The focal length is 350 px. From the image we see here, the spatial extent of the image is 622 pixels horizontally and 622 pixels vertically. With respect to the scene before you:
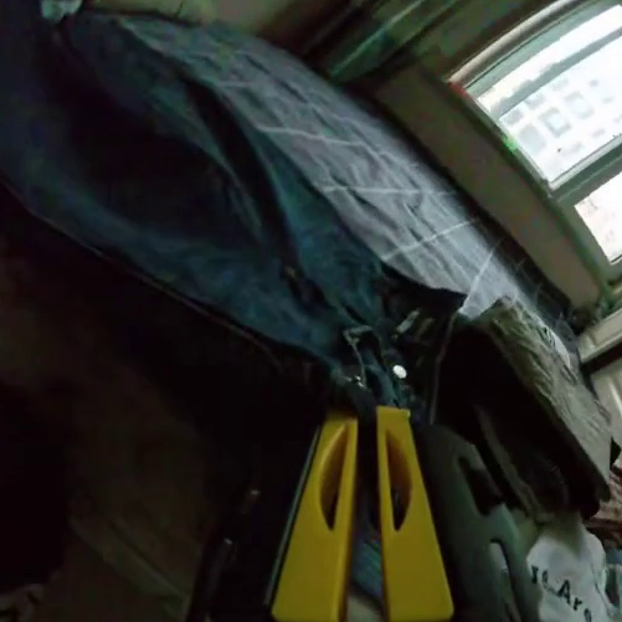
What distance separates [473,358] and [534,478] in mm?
298

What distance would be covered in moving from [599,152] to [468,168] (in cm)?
134.1

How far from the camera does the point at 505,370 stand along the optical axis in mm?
654

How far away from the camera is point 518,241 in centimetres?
297.8

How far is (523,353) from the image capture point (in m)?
0.652

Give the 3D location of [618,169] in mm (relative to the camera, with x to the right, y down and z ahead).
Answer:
(2730, -1605, 2433)

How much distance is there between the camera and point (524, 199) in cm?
285.8

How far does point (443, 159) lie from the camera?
10.131 feet

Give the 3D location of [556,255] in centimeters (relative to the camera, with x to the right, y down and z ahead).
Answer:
(226.2, -67.6, 283.1)

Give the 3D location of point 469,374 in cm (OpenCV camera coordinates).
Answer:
(34.5, 12.7, 70.0)

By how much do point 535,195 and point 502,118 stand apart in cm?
90.0

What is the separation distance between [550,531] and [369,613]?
1.447 feet

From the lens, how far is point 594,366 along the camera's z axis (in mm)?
2003

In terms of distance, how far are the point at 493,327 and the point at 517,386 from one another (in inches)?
5.47

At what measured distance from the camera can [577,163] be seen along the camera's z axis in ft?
8.948

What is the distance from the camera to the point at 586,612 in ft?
1.074

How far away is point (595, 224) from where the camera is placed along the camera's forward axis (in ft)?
8.898
